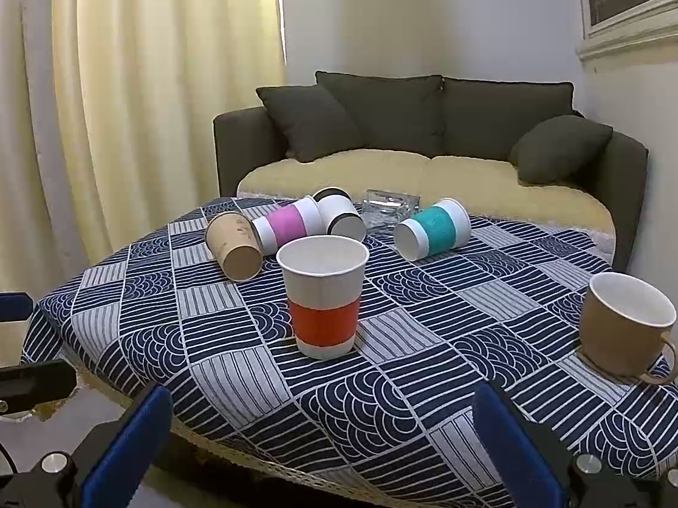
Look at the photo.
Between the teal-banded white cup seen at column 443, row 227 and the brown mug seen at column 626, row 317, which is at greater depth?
teal-banded white cup

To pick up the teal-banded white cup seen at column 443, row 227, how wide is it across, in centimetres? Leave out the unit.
6.1

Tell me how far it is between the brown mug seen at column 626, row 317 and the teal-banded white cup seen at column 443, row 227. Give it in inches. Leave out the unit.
10.8

